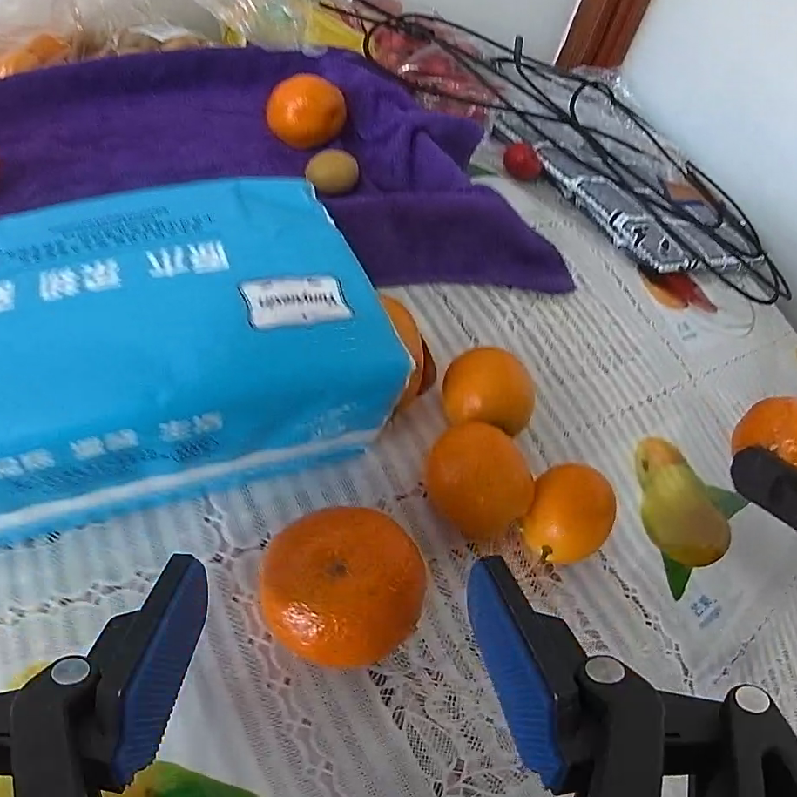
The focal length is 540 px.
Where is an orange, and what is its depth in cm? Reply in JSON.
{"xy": [345, 572], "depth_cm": 12.3}
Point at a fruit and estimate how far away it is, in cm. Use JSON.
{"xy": [489, 388], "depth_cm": 17.2}
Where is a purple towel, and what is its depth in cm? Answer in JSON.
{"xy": [93, 128], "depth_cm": 25.9}
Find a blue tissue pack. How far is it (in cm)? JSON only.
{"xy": [54, 368], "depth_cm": 10.7}
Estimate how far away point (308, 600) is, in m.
0.121
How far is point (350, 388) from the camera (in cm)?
13.1
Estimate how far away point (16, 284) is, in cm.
11.4
